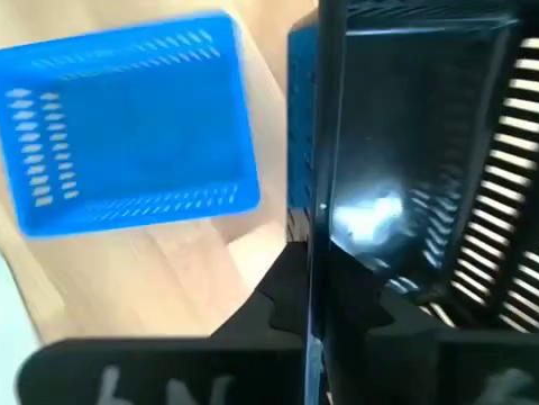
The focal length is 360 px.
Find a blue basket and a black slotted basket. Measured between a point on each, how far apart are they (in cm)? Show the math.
Blue basket: at (119, 107), depth ~ 25.5 cm
Black slotted basket: at (475, 142), depth ~ 19.1 cm
Difference in the image plane ~ 21.9 cm
Depth difference = 25.5 - 19.1 = 6.4 cm
Straight-line distance = sqrt(difference in the image plane**2 + depth difference**2) = sqrt(21.9**2 + 6.4**2) = 22.8 cm
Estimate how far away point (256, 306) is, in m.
0.07
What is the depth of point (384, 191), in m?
0.19
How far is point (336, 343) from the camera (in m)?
0.07
